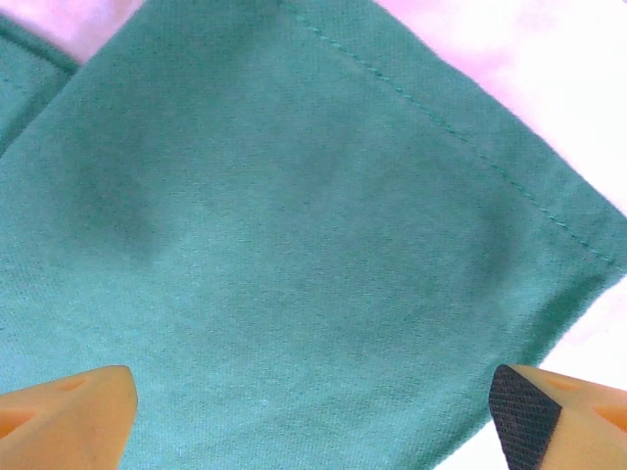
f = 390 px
Tell me which way, left or right, the TCP should go for the green cloth at (266, 208). left
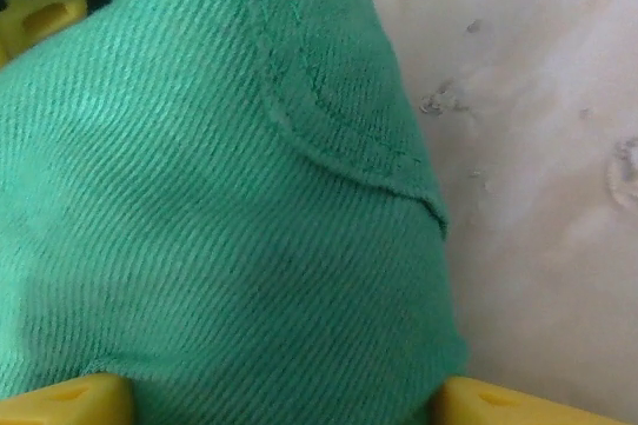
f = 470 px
Tell me which way, left or right, the TCP should go for the green cloth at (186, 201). left
